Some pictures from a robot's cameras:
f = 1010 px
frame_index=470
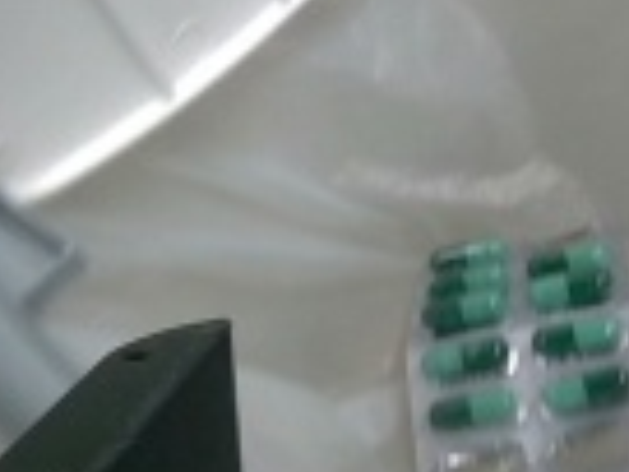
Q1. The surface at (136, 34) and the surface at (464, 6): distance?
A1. I get 3.3 inches.

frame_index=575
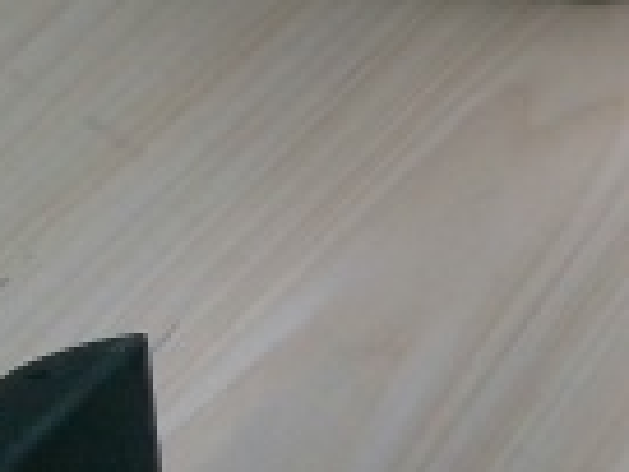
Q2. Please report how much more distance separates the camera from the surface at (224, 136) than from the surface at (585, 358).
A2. About 1.7 inches.

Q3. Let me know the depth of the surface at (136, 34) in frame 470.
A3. Maybe 7.7 inches.

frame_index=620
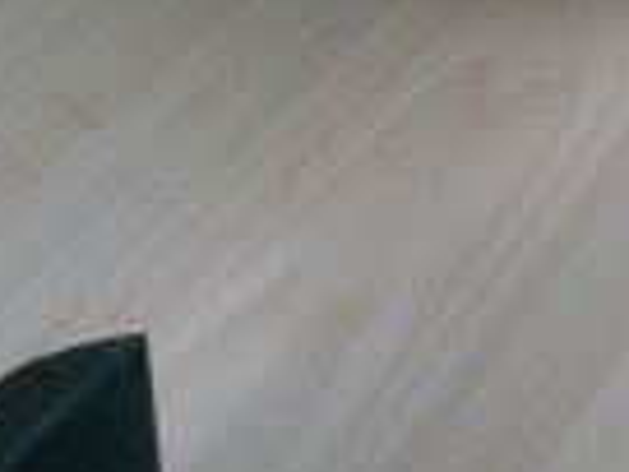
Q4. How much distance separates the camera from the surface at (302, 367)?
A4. It's roughly 8.1 inches from the lens.

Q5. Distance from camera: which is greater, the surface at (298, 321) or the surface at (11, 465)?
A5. That's the surface at (298, 321).

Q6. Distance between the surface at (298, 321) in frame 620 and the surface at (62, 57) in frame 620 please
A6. Approximately 3.7 inches.

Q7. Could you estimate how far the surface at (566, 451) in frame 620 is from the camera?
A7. That's 7.5 inches.

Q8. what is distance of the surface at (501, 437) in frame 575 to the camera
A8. Its depth is about 7.7 inches.

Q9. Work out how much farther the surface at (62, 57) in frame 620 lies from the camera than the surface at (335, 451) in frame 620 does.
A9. Approximately 2.4 inches.

